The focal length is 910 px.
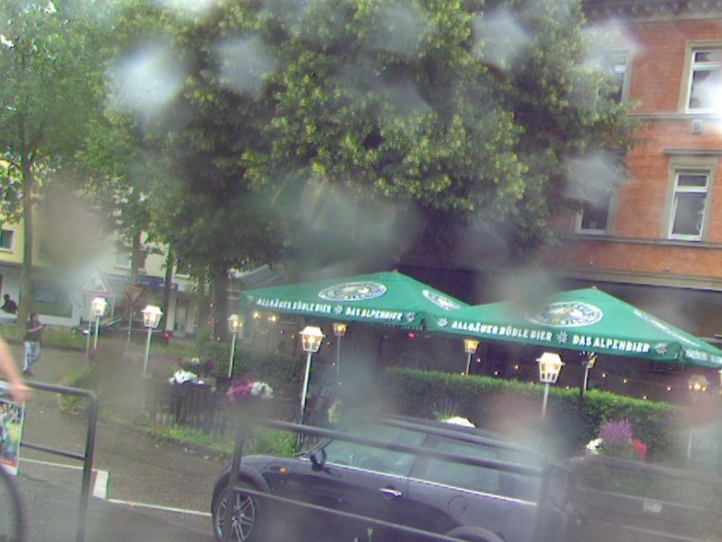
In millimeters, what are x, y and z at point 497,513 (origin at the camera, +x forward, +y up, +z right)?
(6314, -1669, 973)

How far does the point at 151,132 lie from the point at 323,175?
524 cm

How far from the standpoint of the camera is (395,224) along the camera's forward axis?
24.6m

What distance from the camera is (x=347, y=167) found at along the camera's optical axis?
18609 mm

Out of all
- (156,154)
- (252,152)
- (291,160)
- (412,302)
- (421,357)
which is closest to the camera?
(412,302)

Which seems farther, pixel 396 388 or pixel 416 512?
pixel 396 388

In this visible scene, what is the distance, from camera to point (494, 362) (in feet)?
102

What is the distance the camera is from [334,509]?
7.14m

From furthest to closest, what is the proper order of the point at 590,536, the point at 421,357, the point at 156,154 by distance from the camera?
the point at 421,357
the point at 156,154
the point at 590,536

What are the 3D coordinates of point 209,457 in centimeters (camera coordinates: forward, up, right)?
(1503, -296, -247)

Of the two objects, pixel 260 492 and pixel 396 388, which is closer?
pixel 260 492

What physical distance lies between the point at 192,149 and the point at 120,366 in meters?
5.48

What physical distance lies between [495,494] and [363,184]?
43.9 feet

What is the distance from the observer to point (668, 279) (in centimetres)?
2498

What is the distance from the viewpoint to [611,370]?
25.5 meters

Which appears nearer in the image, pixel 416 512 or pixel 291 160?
pixel 416 512

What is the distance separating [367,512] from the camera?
22.8ft

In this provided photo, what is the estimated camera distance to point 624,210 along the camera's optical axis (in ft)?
85.3

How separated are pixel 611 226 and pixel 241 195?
1081cm

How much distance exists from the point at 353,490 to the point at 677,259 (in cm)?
2007

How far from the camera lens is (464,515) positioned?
652cm

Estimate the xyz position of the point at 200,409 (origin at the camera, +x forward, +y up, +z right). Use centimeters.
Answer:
(1722, -249, -298)

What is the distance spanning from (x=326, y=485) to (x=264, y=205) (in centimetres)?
1450
